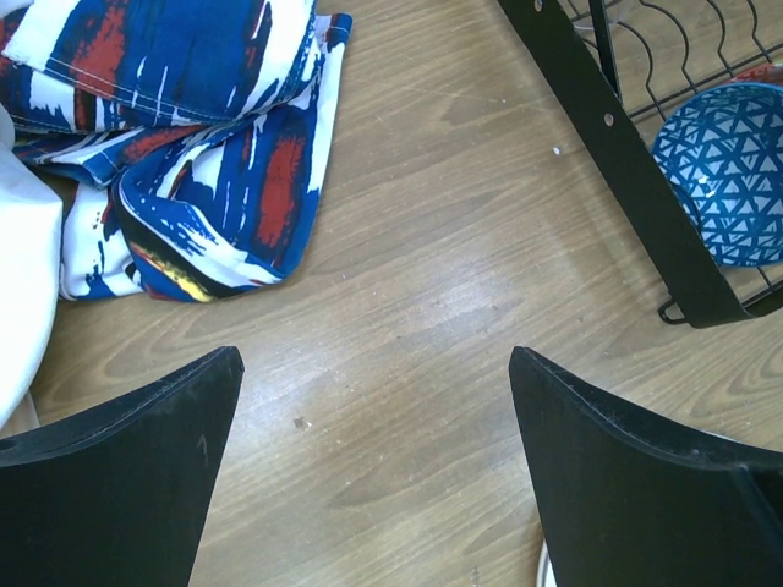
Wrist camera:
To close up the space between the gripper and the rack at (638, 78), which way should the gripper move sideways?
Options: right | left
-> right
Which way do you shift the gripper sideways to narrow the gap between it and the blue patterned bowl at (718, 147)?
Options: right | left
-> right
